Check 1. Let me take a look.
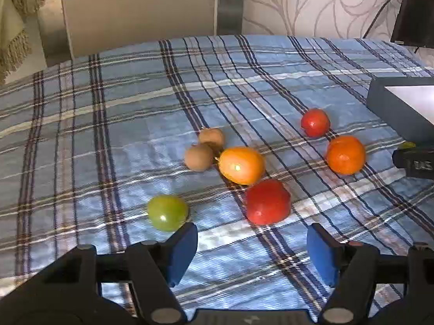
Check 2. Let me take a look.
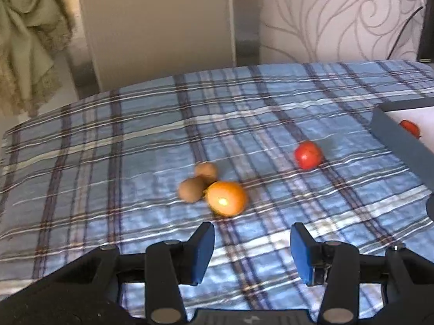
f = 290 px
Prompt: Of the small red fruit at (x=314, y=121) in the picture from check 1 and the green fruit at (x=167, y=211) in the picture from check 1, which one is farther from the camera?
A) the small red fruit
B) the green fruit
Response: A)

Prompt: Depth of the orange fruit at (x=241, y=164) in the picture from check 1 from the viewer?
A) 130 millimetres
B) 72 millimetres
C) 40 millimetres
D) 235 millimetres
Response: D)

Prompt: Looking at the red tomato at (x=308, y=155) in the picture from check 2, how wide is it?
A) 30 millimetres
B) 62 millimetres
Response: A)

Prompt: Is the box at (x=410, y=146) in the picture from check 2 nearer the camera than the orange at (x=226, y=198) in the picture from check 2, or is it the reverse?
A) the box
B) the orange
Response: B)

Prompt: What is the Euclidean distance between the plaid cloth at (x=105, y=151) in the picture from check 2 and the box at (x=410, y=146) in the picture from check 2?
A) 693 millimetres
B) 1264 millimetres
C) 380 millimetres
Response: C)

